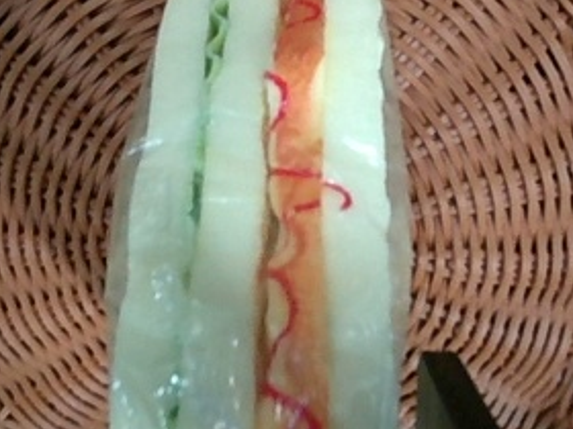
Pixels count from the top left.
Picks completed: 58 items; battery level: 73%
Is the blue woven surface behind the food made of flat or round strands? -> It isn't blue; the weave is brown.
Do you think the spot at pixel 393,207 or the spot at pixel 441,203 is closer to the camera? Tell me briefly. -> Pretty sure it's the spot at pixel 393,207.
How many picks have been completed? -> 58 items have been picked so far.
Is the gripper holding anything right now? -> No, the dark piece at the lower right, likely a gripper finger, doesn't appear to be holding anything.
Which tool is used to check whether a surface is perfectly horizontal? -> A spirit level.
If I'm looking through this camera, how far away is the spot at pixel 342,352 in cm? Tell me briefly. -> Around 13.7cm.
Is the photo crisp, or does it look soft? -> It looks soft and a bit grainy, with little fine detail.
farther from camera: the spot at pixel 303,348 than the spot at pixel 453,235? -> no
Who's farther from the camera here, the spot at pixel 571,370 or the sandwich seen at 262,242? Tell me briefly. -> The spot at pixel 571,370.
